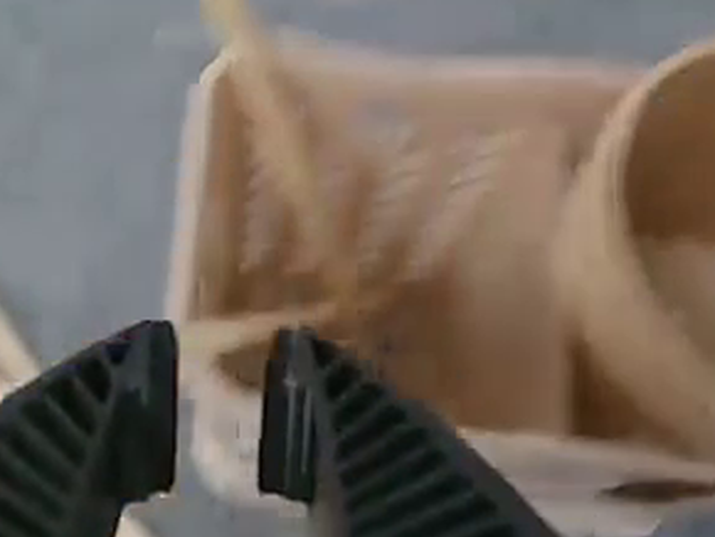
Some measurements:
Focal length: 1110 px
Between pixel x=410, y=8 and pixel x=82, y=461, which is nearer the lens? pixel x=82, y=461
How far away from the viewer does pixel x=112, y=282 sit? 36.3 centimeters
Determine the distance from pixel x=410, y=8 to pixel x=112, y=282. 15.1 centimeters
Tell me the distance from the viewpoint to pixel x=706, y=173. 23.8 centimeters
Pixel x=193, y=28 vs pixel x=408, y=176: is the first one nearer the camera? no
